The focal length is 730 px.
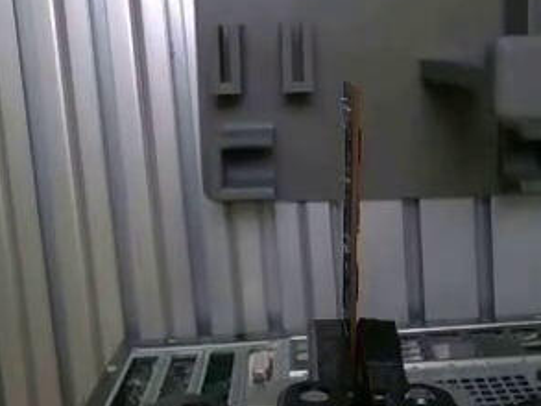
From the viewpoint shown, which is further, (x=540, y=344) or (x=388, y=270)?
(x=388, y=270)

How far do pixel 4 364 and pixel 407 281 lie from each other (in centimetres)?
22.8

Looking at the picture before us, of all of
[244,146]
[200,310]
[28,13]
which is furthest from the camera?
[200,310]

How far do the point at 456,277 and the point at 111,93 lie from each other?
8.34 inches

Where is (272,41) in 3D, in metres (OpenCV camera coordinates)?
(0.001, -0.083, 0.371)

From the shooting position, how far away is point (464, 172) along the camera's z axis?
0.39 meters

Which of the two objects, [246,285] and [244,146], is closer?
[244,146]

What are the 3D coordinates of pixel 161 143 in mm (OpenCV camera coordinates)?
(-58, -32, 391)

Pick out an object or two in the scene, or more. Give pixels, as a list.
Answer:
- ram (349,205)

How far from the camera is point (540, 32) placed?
336 millimetres

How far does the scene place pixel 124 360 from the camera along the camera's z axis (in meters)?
0.39

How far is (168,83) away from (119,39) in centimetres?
3.5

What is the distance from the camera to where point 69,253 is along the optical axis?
40.3 centimetres

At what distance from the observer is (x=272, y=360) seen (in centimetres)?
37.7

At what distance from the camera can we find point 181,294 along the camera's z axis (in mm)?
407

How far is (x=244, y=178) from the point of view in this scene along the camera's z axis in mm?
371

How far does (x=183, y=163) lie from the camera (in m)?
0.39

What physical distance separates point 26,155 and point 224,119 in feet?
0.36
